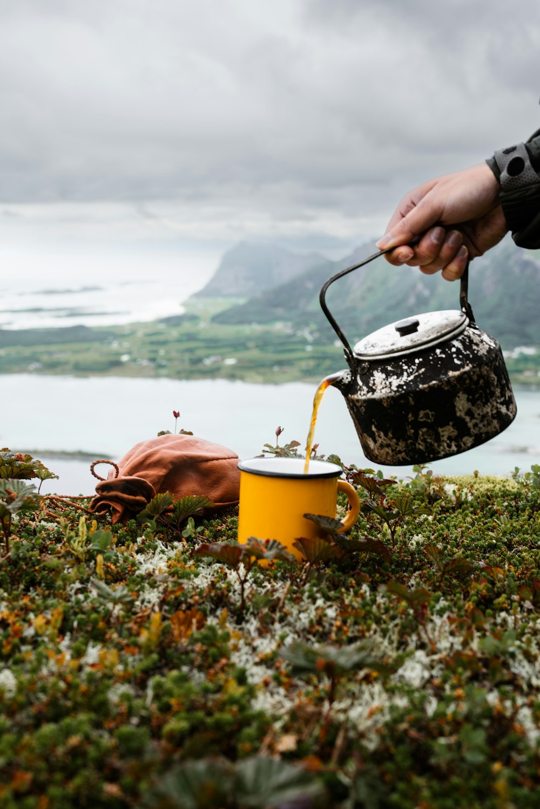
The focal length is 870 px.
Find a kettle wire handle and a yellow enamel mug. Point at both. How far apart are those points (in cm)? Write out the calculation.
Kettle wire handle: pixel (368, 260), depth ≈ 73.4 cm
Yellow enamel mug: pixel (290, 498), depth ≈ 73.3 cm
Difference in the image plane ≈ 21.1 cm
Depth difference = 73.4 - 73.3 = 0.1 cm
Distance = √(difference in the image plane² + depth difference²) = √(21.1² + 0.1²) = 21.1 cm
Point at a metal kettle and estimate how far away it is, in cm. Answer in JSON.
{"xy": [424, 384], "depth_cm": 70.2}
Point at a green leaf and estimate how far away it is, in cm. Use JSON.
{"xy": [331, 658], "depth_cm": 54.7}
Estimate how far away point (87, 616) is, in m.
0.65
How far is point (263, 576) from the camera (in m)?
0.73
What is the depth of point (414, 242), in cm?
80.8
